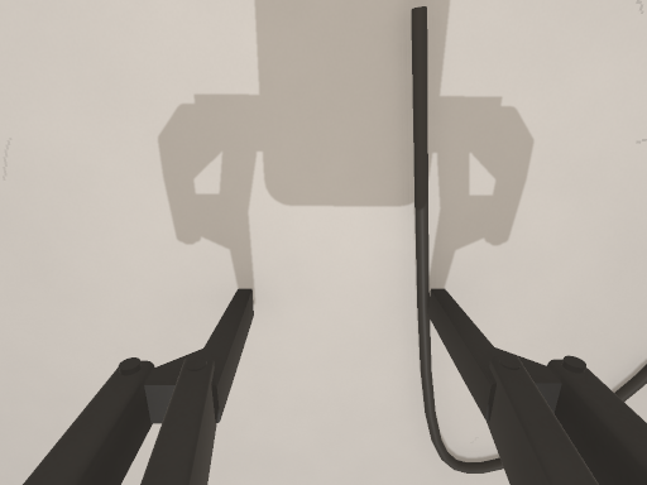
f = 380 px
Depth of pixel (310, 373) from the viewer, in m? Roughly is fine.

Its depth is about 0.15 m.

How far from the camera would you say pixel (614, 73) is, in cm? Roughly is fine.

Close to 11 cm.

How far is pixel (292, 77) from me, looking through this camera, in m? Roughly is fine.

It's roughly 0.11 m from the lens.

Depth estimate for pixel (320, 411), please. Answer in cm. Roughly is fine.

It's about 15 cm away.

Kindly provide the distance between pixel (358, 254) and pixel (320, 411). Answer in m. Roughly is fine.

Around 0.07 m.

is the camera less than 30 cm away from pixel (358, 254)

Yes.

